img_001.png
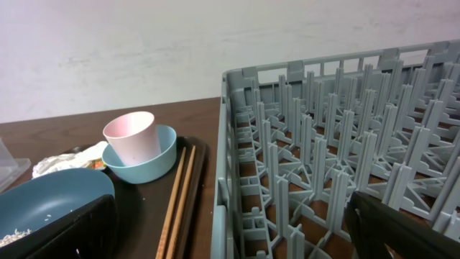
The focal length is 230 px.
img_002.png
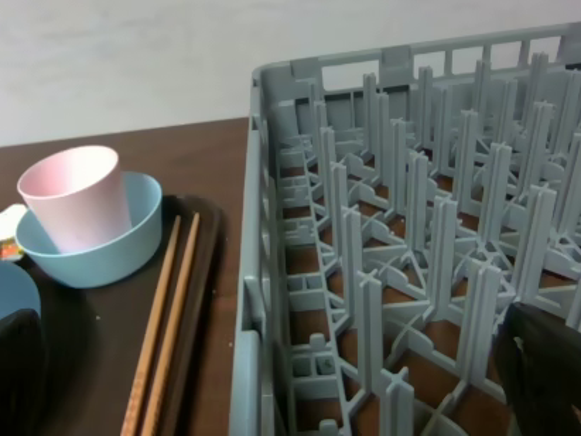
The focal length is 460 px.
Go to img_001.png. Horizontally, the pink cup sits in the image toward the left.
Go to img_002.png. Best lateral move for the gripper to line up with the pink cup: left.
